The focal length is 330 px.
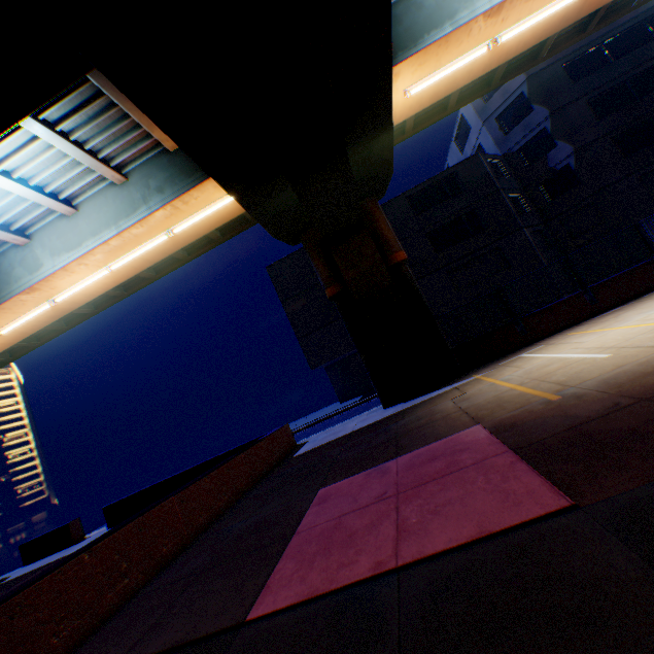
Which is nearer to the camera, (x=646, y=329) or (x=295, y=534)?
(x=295, y=534)

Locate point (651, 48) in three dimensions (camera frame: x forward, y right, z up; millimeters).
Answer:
(20802, 20458, 17513)

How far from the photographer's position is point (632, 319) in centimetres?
785

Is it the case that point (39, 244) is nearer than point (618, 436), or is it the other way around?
point (618, 436)

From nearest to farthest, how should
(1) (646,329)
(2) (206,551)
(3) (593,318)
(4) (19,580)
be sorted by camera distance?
(2) (206,551) < (1) (646,329) < (3) (593,318) < (4) (19,580)

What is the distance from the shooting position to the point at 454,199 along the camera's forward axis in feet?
73.8

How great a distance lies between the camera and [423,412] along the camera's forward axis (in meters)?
8.29

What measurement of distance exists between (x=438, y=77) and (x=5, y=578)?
23.7m

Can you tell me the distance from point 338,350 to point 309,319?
3.08 metres

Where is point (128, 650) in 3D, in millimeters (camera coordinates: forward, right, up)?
(3423, -2065, -3363)

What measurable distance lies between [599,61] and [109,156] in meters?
30.4

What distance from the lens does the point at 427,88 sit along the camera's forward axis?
29.1 feet

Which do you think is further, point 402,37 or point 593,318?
point 593,318

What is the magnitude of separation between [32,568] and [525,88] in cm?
3720

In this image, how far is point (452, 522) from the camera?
9.95 ft

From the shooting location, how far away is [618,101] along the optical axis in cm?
2154

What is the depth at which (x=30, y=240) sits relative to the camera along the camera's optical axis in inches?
373

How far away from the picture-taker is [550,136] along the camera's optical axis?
72.9ft

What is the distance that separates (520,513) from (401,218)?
892 inches

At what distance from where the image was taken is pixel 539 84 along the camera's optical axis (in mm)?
21997

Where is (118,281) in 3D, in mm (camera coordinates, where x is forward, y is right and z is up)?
(11098, -7012, 1516)

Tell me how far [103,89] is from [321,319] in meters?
18.1

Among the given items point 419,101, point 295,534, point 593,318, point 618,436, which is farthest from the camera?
point 593,318
